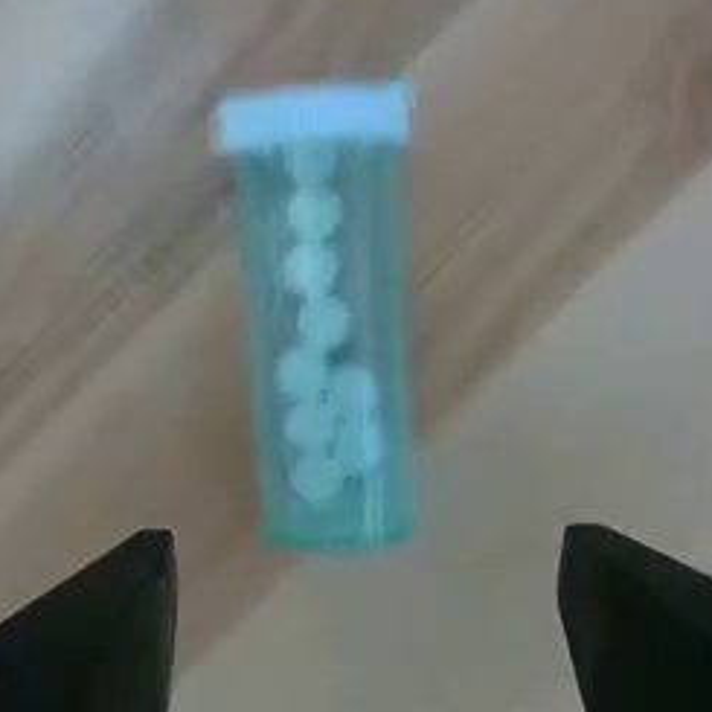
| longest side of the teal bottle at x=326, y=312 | 6.6 cm |
